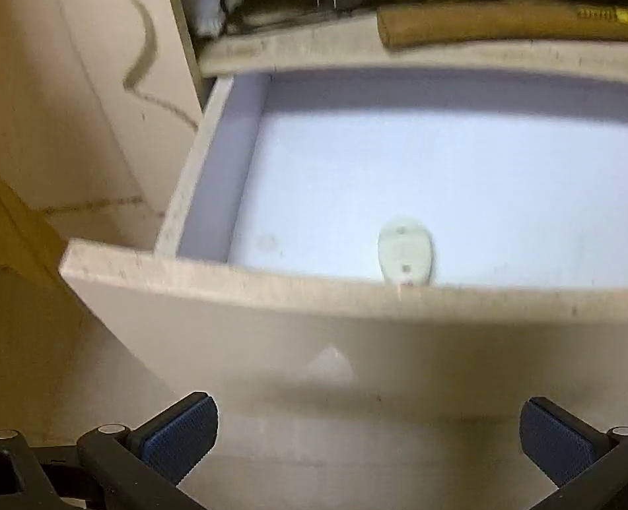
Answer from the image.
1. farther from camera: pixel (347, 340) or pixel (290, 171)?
pixel (290, 171)
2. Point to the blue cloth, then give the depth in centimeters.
I can't tell, because I don't see any blue cloth.
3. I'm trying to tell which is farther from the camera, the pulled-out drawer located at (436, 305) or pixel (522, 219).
pixel (522, 219)
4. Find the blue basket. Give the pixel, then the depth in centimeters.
There isn't a blue basket in this view.
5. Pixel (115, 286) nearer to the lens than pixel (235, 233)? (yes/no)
yes
